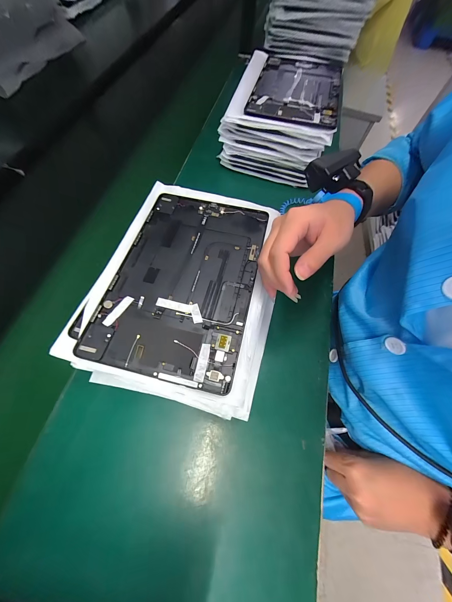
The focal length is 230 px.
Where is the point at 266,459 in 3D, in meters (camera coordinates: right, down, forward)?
(0.049, 0.193, 0.285)

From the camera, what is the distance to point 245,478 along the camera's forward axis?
27.7 cm

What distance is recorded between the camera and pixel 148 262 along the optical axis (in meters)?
0.301

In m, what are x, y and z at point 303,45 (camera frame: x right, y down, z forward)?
(0.259, -0.855, 0.783)

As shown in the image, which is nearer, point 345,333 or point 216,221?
point 345,333

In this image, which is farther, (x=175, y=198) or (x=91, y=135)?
(x=91, y=135)

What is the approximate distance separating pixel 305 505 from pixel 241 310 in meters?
0.234

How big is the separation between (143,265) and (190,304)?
8.4cm

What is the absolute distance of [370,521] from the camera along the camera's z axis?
0.265m

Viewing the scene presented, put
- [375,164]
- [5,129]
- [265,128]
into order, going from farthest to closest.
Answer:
1. [5,129]
2. [265,128]
3. [375,164]

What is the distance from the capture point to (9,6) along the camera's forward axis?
0.592 metres

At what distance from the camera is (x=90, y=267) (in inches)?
15.16

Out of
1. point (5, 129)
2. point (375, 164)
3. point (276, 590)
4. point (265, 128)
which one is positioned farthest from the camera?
point (5, 129)

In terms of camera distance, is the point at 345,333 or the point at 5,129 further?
the point at 5,129

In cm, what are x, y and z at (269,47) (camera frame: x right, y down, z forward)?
(15.6, -91.7, 84.7)

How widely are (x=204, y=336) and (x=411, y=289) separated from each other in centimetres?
20.9

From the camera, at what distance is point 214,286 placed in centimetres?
28.8

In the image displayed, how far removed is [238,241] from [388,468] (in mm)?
330

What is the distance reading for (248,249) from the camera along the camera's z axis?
1.026 ft

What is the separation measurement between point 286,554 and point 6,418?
1.201 ft

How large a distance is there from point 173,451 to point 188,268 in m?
0.235

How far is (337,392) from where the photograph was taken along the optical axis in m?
0.324

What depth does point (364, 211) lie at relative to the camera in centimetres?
28.3
